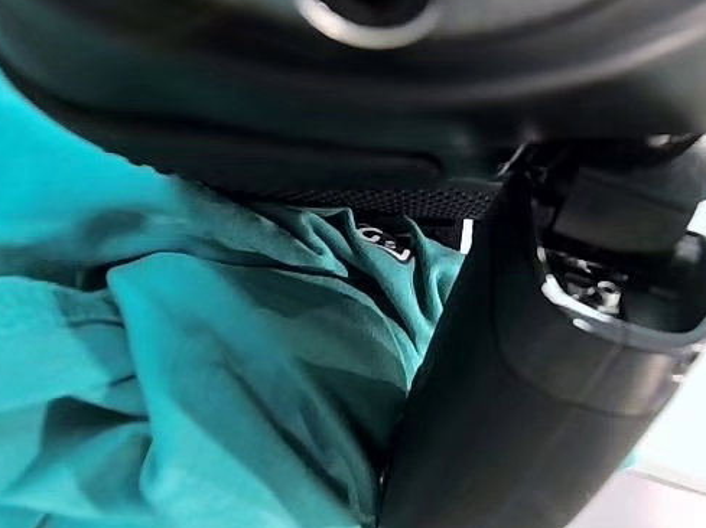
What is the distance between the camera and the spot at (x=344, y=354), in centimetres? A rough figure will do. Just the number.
9
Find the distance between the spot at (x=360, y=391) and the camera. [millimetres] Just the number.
86
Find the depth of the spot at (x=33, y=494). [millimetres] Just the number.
93
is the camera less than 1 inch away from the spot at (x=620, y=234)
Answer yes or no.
No
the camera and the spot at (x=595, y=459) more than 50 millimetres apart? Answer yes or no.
Yes
